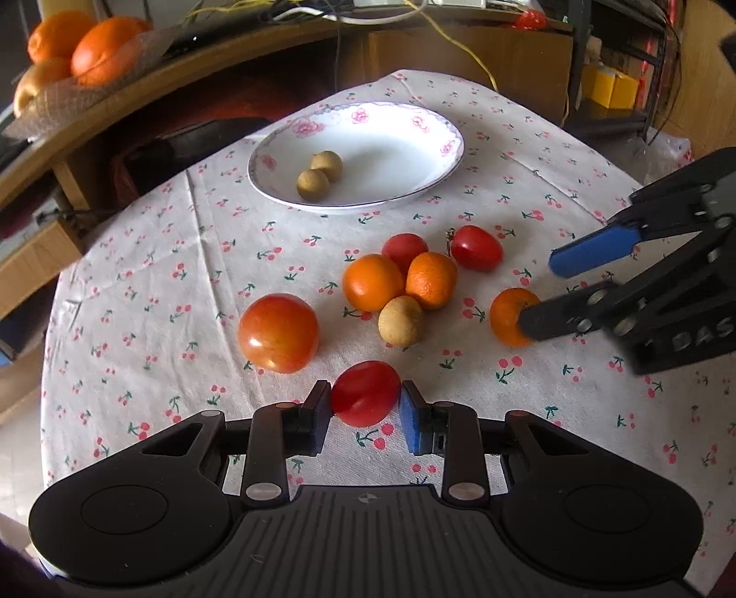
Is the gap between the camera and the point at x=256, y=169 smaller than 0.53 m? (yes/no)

yes

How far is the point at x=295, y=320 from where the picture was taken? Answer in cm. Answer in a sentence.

The camera sees the point at x=295, y=320 at a depth of 16.8 cm.

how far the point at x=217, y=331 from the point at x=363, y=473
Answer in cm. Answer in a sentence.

The vector from the point at x=217, y=331 to the point at x=363, y=473 has a length of 12.8 cm.

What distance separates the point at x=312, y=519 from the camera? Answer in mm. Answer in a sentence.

The z-distance from the camera to the point at x=312, y=519 is 53 mm.

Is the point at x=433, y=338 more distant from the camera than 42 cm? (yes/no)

no

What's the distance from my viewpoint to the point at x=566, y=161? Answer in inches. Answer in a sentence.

From where the picture was taken, the point at x=566, y=161 is about 11.1 in away.

